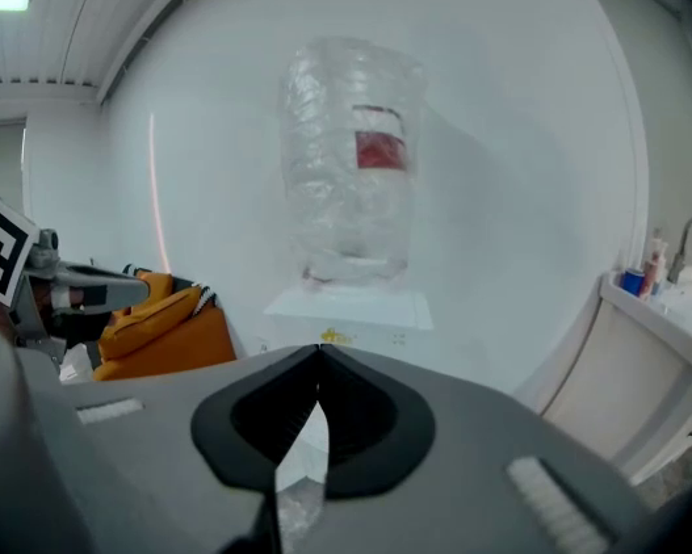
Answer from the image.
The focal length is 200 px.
Quick sanity check: the surface at x=264, y=240 more than 40 cm out from the camera? -> yep
which is nearer, the surface at x=139, y=193 or the surface at x=189, y=201 -> The surface at x=189, y=201 is in front.
Which is the more faraway one, the surface at x=472, y=320 or the surface at x=184, y=319? -> That's the surface at x=184, y=319.
What's the range from the camera to the surface at x=275, y=173 (cm)? A rough figure will do. -> Around 66 cm.
How far away from the viewer does the surface at x=482, y=272 sit (cm)? A rough figure will do. -> It's 59 cm away.
So how far is the surface at x=184, y=319 from the surface at x=189, y=201 (cm)? A rough figure will do. -> Approximately 64 cm.
